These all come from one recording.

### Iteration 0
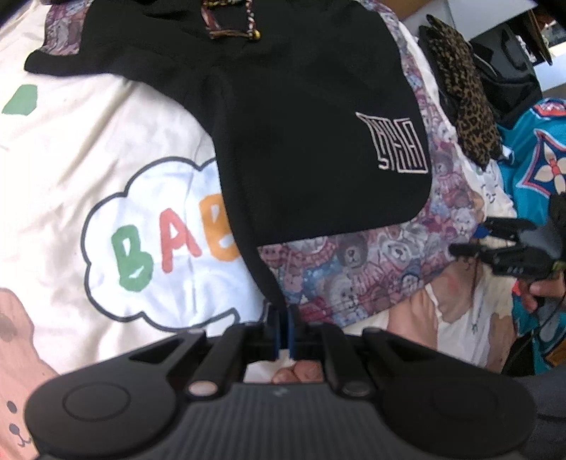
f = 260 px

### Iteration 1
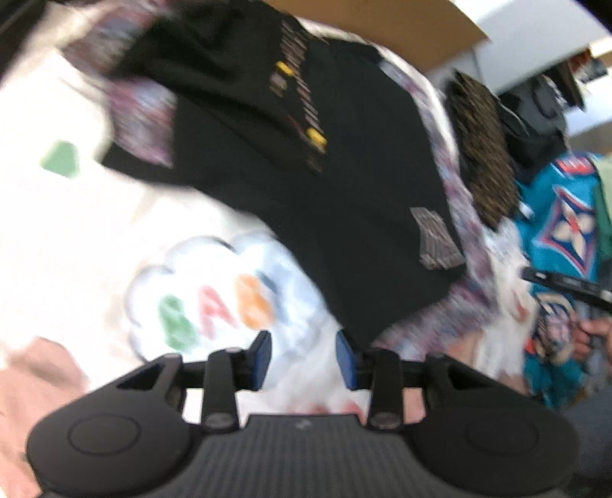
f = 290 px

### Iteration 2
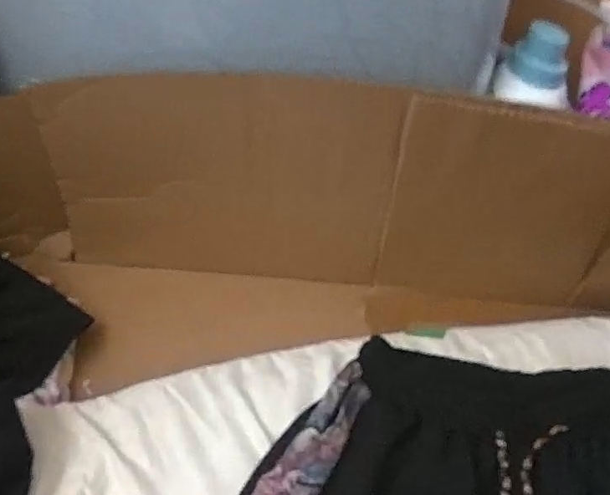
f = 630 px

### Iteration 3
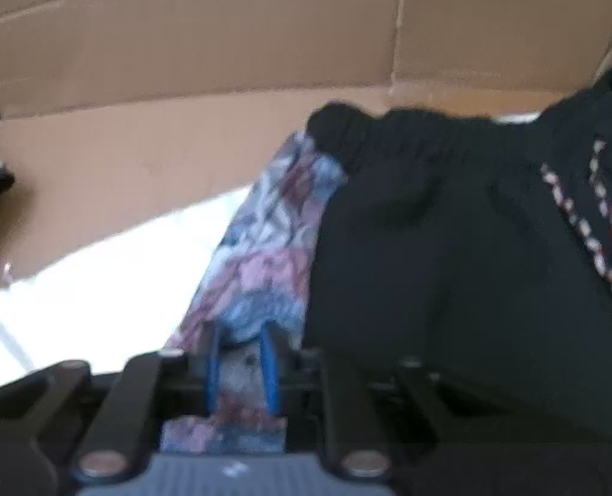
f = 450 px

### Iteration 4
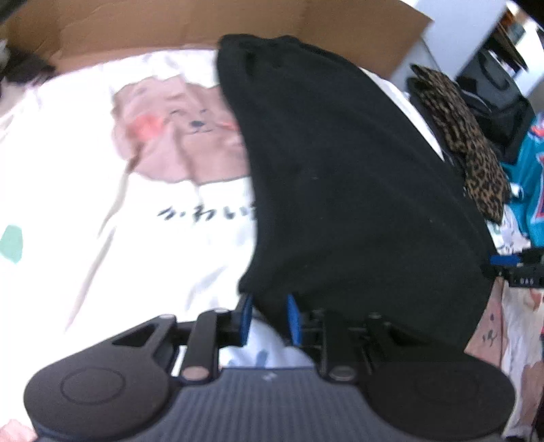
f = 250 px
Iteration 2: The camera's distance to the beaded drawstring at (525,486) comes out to 432 mm.
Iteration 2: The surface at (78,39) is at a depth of 455 mm.
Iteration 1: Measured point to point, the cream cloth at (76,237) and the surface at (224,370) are 213 mm apart.
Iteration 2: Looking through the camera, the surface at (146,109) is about 473 mm away.
